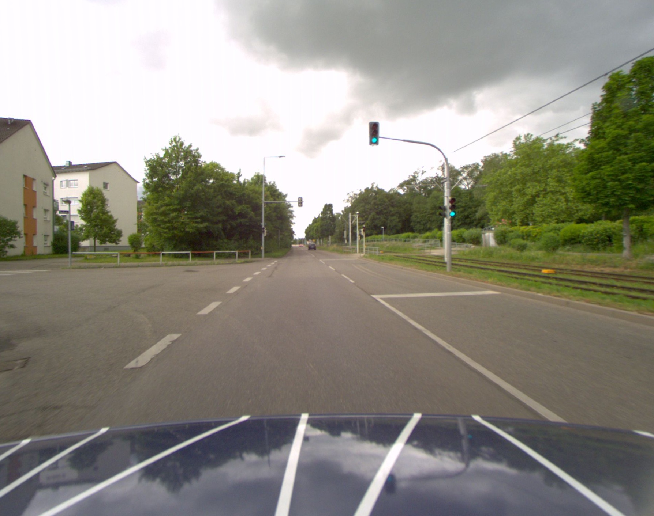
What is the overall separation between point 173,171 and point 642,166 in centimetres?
2978

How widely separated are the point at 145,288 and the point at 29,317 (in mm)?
4388

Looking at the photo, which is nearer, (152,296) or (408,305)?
(408,305)

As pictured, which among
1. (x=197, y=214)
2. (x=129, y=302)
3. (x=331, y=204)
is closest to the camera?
(x=129, y=302)

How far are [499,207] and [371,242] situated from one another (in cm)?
2723

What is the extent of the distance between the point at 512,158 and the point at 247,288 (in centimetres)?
6739

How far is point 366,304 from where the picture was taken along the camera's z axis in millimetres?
8718

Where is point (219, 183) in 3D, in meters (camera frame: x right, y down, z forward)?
(-11.02, -7.45, 32.53)

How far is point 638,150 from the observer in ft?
52.5

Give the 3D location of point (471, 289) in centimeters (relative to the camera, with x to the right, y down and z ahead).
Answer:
(457, 101, 1111)

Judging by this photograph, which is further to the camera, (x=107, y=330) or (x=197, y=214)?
(x=197, y=214)

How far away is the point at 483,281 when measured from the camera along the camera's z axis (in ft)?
37.7

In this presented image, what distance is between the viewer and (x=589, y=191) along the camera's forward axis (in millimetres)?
17176

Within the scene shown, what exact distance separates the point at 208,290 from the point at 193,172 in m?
22.6

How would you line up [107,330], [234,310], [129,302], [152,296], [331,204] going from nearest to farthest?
[107,330] → [234,310] → [129,302] → [152,296] → [331,204]

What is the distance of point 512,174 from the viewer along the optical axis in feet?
191

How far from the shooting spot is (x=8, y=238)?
85.7 feet

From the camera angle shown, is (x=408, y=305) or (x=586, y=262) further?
(x=586, y=262)

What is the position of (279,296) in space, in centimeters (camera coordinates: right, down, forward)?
(-155, 119, 1027)

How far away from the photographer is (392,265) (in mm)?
20296

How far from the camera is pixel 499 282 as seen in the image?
36.3 ft

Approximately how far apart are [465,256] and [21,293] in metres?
31.2

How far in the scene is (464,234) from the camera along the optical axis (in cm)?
4589
